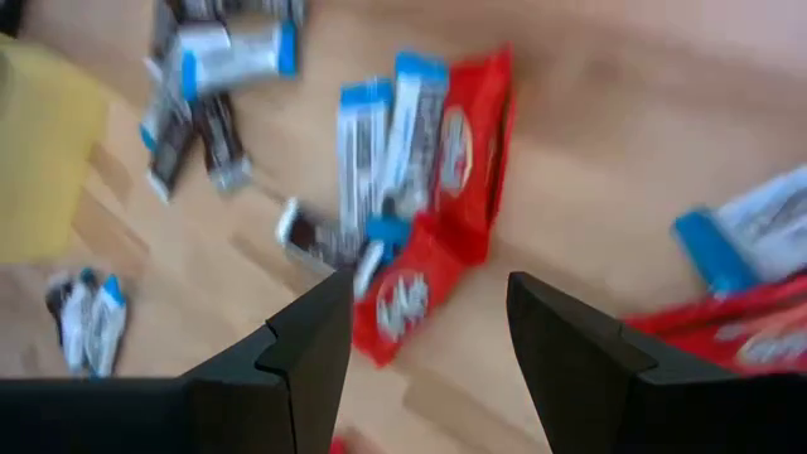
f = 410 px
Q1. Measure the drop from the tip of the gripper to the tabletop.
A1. Roughly 0.089 metres.

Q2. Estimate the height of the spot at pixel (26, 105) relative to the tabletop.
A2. Roughly 0.052 metres.

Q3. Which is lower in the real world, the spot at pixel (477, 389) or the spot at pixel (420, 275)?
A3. The spot at pixel (477, 389).

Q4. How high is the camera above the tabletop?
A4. Roughly 0.191 metres.

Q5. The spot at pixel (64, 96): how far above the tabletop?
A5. Roughly 0.031 metres.

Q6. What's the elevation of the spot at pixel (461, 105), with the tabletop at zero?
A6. Roughly 0.020 metres.

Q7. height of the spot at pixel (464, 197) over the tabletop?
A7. Roughly 0.019 metres.

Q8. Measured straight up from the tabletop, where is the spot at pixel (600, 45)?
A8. Roughly 0.000 metres.

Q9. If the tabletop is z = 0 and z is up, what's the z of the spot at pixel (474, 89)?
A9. Roughly 0.021 metres.

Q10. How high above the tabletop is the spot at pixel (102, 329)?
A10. Roughly 0.016 metres.

